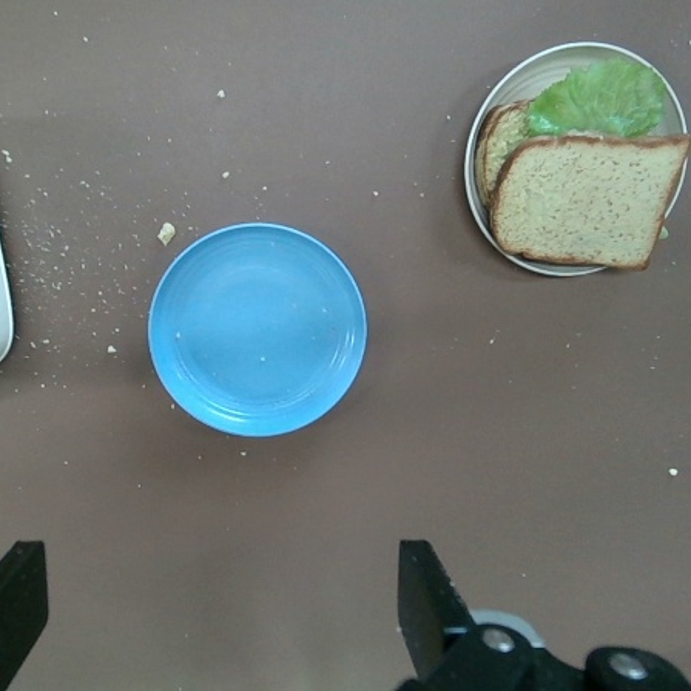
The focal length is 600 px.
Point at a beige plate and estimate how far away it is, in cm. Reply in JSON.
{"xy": [546, 67], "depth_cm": 51.6}
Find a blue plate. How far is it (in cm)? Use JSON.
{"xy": [259, 320], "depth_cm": 55.9}
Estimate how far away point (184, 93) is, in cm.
52.3
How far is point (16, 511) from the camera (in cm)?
59.8
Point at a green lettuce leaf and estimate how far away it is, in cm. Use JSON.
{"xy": [613, 96], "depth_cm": 48.6}
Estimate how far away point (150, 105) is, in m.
0.524
